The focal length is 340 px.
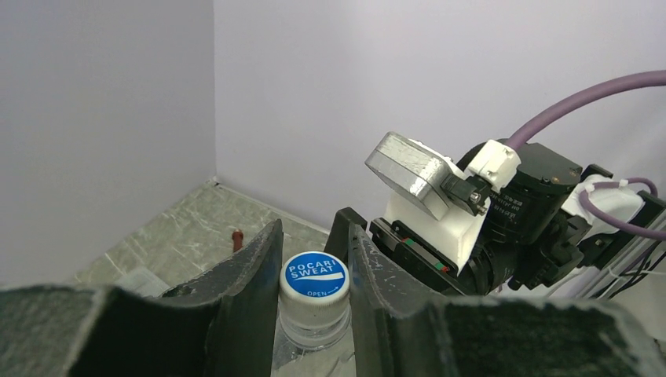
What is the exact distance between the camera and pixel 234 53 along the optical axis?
806mm

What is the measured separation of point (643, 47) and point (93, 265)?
108.0 centimetres

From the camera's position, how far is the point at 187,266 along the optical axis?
2.432ft

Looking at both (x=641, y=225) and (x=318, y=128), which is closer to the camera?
(x=641, y=225)

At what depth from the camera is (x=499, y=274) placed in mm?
247

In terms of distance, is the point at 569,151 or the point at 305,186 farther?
the point at 305,186

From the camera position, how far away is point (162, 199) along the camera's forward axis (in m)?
0.843

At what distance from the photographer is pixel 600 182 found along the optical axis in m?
0.388

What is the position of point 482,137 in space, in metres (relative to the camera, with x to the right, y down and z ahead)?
(0.309, -0.108, 0.693)

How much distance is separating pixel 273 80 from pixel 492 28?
0.471 m

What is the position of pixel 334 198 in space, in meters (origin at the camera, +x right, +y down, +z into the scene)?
(0.008, 0.020, 0.906)

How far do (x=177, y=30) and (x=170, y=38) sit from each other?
0.085 feet

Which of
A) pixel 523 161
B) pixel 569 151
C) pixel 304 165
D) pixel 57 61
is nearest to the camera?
pixel 523 161

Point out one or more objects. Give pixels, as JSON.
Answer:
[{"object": "blue cap", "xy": [315, 276]}]

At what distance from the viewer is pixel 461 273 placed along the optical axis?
0.220 meters

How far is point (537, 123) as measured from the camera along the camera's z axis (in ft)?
0.530

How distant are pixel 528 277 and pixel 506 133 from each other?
46.7cm

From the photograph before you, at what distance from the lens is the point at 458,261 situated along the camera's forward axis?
0.618 feet
